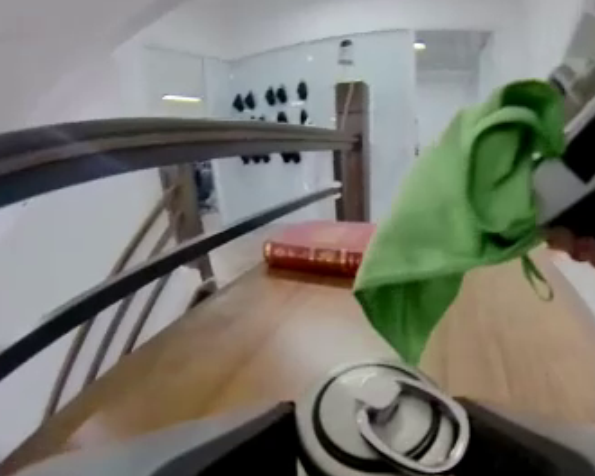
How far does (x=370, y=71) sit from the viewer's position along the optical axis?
2.83 meters

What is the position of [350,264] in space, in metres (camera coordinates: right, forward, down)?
(0.085, 0.434, 0.042)

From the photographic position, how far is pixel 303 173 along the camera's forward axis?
3.60 metres

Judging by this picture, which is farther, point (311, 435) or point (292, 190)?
point (292, 190)

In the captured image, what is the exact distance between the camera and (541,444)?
0.04 metres

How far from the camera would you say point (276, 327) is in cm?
34.1

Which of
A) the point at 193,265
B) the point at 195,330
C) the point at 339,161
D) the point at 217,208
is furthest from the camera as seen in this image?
the point at 217,208

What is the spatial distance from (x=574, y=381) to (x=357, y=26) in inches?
143.52

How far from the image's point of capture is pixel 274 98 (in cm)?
348.7

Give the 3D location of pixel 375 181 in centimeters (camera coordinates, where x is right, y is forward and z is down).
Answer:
(92.2, 317.9, -70.5)

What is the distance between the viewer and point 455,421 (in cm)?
7.4

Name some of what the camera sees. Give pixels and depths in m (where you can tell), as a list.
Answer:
- steel ring cap (375, 442)
- cloth (462, 220): 0.108 m

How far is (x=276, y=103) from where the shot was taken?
3.50 meters

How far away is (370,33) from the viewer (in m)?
2.69

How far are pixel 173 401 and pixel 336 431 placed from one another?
0.23 metres

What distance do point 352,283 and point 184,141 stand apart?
1.214ft

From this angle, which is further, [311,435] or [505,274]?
[505,274]

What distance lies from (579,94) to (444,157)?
0.11 m
